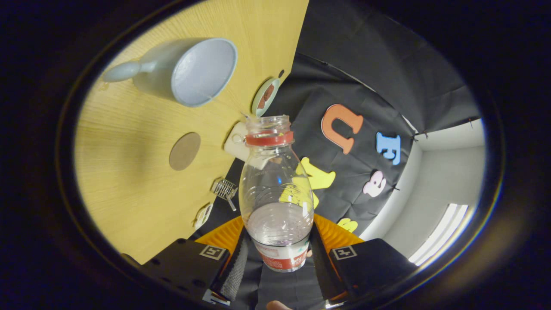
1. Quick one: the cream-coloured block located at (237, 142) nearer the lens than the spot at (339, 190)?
Yes.
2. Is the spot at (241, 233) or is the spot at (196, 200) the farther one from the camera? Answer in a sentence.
Of the spot at (241, 233) and the spot at (196, 200), the one with the larger depth is the spot at (196, 200).
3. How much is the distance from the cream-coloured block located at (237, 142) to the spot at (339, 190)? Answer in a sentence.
The actual distance between the cream-coloured block located at (237, 142) and the spot at (339, 190) is close to 32.3 inches.
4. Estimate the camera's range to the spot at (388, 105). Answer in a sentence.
In camera coordinates, the spot at (388, 105) has a depth of 34.2 inches.
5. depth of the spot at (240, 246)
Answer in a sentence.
Along the camera's viewing axis, the spot at (240, 246) is 3.2 inches out.
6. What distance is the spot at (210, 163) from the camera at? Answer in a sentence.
The spot at (210, 163) appears at a camera distance of 20.1 inches.
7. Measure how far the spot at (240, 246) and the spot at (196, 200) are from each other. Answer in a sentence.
A straight line from the spot at (240, 246) to the spot at (196, 200) would be 22.4 inches long.
